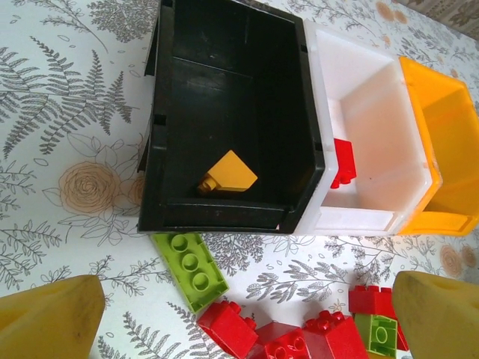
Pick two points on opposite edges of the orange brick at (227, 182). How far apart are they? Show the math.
Real size ≈ 2.7 cm
Endpoints: (212, 167), (236, 191)
Apparent size = √((236 − 212)² + (191 − 167)²) = 34 px
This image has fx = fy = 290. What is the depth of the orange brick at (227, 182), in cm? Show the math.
Distance from the camera = focal length × real size ÷ apparent size = 290 × 2.7 ÷ 34 = 23.0 cm
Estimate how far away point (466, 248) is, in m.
0.378
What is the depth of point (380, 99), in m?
0.304
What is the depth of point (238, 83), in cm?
29.7
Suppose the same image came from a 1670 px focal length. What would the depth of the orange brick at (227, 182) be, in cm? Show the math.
Distance from the camera = focal length × real size ÷ apparent size = 1670 × 2.7 ÷ 34 = 132.6 cm
